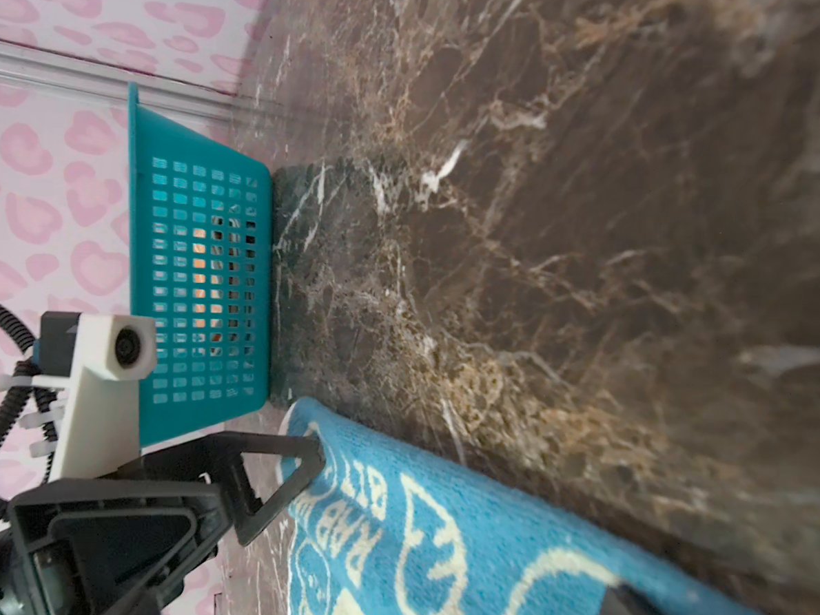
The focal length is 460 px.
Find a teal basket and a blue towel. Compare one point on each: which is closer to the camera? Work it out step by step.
Teal basket: pixel (201, 192), depth ~ 34.5 cm
Blue towel: pixel (449, 580), depth ~ 14.4 cm
Depths: 14.4 < 34.5
Closer: blue towel
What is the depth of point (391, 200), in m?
0.19
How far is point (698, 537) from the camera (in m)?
0.08
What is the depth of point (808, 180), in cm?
6.9
